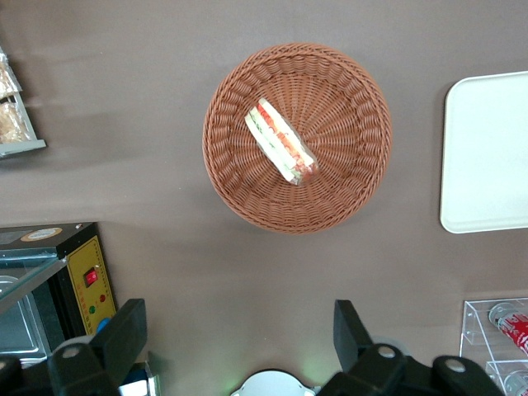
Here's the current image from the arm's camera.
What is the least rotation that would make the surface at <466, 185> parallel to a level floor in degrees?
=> Approx. 1 degree
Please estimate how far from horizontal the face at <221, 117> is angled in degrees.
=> Approx. 55 degrees
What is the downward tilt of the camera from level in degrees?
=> Approx. 75 degrees
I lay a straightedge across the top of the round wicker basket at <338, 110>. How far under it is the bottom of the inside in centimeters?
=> Approx. 5 cm
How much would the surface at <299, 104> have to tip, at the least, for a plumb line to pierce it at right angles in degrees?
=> Approx. 1 degree
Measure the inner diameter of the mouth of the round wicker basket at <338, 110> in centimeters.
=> Approx. 28 cm
